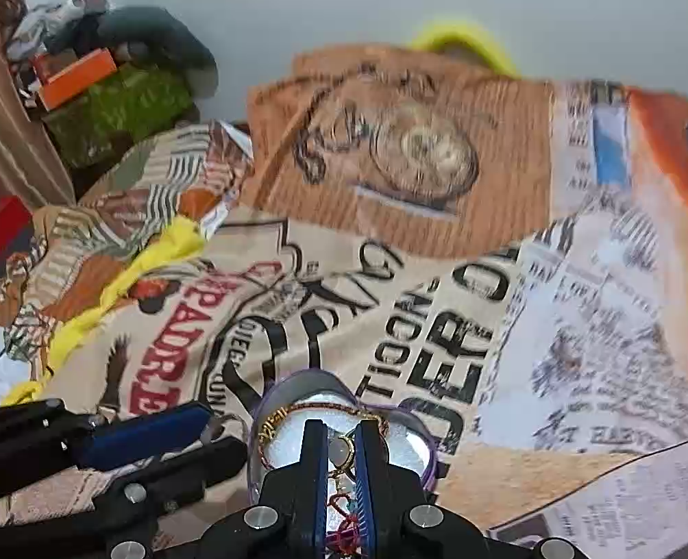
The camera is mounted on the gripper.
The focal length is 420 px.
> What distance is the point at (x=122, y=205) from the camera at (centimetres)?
around 87.6 centimetres
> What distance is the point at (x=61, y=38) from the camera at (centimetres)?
around 103.9 centimetres
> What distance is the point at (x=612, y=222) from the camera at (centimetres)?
around 30.4 centimetres
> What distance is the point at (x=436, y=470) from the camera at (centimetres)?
around 21.0 centimetres
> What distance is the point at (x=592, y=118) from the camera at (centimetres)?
around 50.5 centimetres
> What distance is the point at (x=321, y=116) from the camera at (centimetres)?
around 47.3 centimetres
